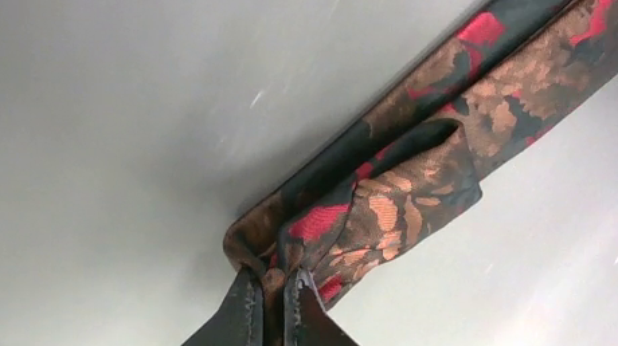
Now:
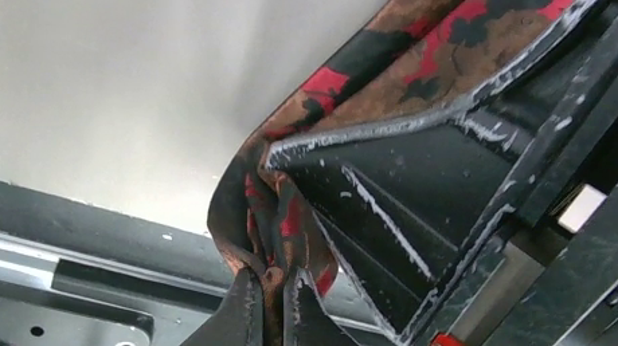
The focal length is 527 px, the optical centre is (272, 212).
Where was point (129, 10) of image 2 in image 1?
[29, 69]
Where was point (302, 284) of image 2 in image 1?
on the gripper
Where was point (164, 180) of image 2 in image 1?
[49, 306]
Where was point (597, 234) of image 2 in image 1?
moved
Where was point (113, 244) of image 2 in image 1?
out of view
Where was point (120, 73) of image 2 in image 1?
[1, 157]
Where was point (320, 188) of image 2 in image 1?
moved
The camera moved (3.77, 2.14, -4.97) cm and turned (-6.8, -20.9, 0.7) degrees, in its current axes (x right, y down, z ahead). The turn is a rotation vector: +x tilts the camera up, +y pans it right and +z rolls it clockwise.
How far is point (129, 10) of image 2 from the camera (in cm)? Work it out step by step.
In image 1: (29, 69)
Lens distortion: small
Corrected for the turn = (29, 69) rotated by (6.8, 20.9, -0.7) degrees = (230, 17)
Disparity in x = 230 - 129 = 101 px
Pixels from centre = 230 - 272 = -42 px
Depth = (focal length * move right - pixels from centre * move ahead) / disparity = (527 * 3.77 - (-42) * (-4.97)) / 101 = (1986.79 - 208.74) / 101 = 1778.05 / 101 = 17.6 cm
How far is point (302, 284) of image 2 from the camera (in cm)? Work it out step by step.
In image 1: it moves with the camera, so can't triangulate
Estimated depth ~ 12.8 cm
